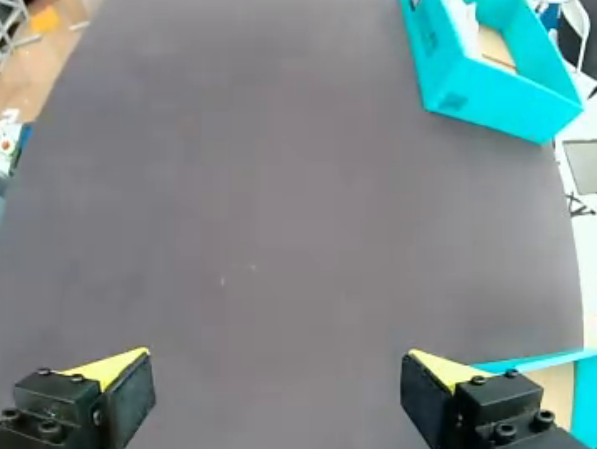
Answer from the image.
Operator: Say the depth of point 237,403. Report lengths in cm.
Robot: 36.2
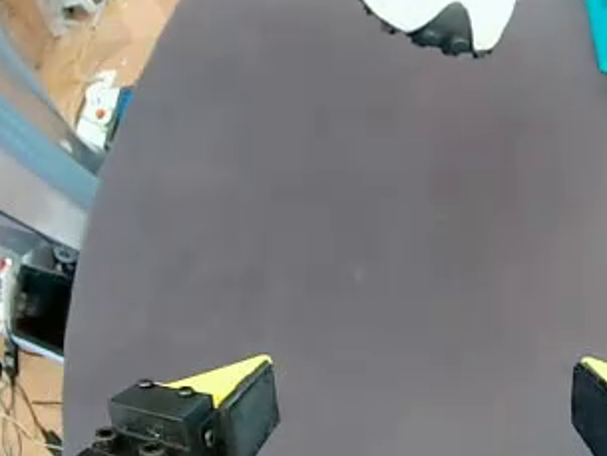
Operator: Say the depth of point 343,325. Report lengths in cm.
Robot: 40.5
